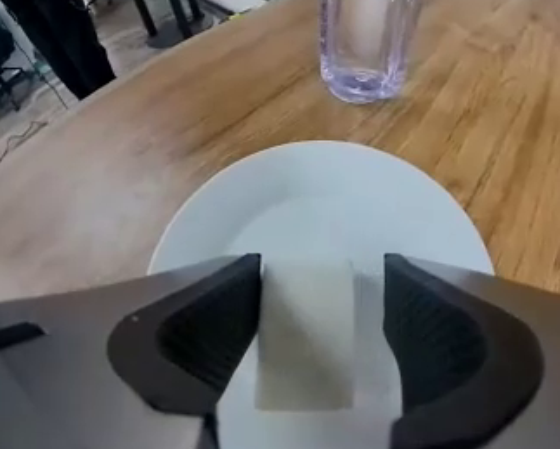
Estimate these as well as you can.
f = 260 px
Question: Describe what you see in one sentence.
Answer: My gripper's two dark fingers are on either side of a pale rectangular block above a white plate on a wooden table, with a clear container behind it.

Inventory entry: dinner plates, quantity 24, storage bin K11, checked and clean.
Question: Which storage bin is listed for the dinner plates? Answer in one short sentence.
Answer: The dinner plates are listed in storage bin K11.

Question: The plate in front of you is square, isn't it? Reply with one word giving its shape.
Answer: Round

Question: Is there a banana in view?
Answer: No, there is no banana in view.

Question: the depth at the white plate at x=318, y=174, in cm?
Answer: Maybe 13.5 centimetres.

